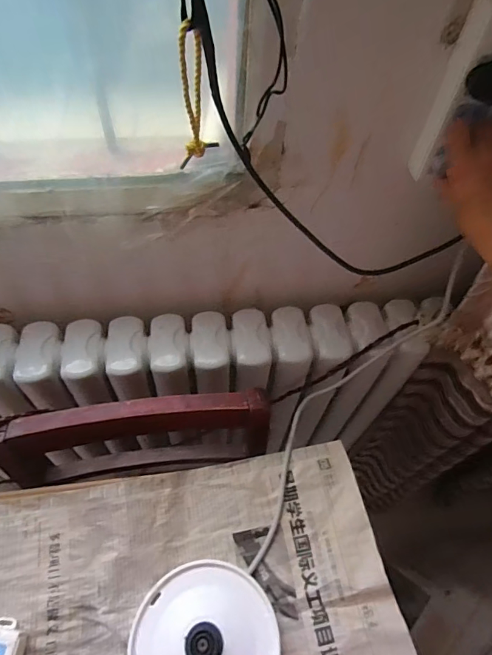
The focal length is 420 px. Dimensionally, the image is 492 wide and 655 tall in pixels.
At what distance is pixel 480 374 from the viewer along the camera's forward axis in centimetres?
56.5

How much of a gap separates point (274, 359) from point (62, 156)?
0.374m

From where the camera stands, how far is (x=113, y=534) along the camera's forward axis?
47.3cm

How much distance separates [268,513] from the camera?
0.500 metres

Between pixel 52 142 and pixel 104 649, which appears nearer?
pixel 104 649

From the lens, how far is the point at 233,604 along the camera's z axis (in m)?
0.441

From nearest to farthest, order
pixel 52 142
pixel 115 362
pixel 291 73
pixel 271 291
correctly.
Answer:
pixel 291 73 → pixel 52 142 → pixel 115 362 → pixel 271 291

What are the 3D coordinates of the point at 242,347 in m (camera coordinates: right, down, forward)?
(-0.005, 0.029, 0.604)

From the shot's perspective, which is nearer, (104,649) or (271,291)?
(104,649)

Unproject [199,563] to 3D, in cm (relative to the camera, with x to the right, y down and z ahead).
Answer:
(-5.1, 25.8, 46.3)

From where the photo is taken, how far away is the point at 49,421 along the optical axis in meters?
0.484

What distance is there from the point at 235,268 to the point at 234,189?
147 mm

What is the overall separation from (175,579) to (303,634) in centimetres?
14.2

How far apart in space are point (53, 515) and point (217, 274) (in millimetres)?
370

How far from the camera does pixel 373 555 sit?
0.451 metres

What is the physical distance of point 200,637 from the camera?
40.9 centimetres

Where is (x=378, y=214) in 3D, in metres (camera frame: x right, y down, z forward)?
(0.163, -0.139, 0.522)

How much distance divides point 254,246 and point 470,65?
0.298 m

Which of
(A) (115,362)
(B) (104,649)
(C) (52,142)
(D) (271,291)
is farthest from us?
(D) (271,291)

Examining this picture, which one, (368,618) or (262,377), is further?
(262,377)

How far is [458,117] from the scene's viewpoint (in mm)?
402

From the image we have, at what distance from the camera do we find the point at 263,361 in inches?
23.67

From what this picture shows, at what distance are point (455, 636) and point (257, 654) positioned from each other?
2.560ft
